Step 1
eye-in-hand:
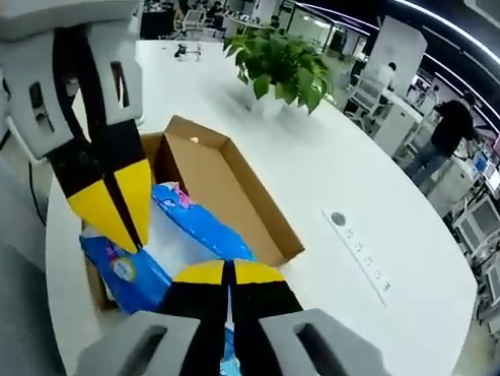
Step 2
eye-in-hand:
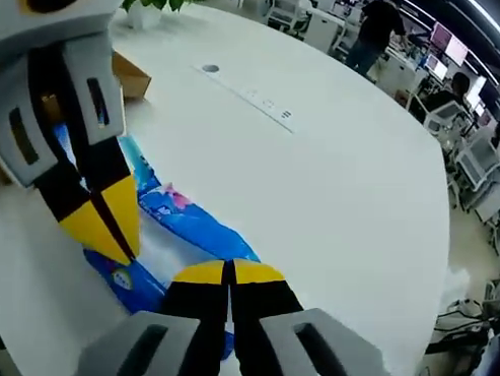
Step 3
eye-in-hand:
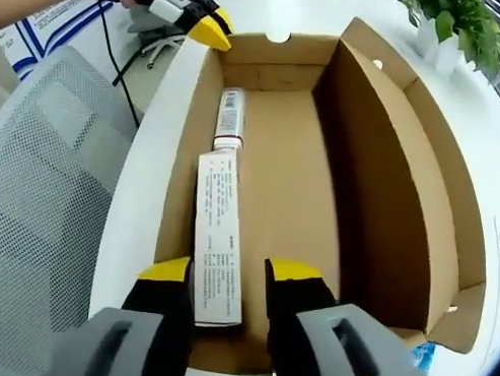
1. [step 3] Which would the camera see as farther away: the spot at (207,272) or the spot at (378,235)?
spot at (378,235)
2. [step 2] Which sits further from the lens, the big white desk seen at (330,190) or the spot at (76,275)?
big white desk seen at (330,190)
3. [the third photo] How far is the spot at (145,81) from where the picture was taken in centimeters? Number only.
153.7
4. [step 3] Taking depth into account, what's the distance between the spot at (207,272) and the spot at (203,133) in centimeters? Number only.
11.7
